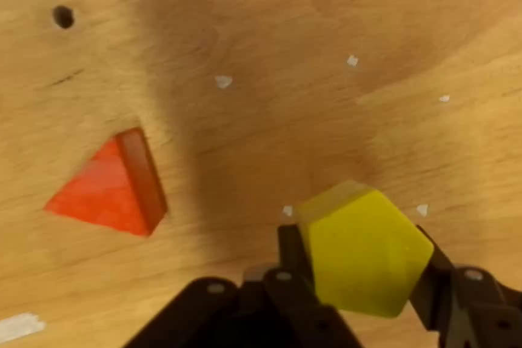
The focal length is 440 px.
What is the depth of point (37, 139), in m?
0.23
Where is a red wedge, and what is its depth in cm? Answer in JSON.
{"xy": [105, 188], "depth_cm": 20.2}
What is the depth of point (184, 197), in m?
0.25
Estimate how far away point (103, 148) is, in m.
0.20
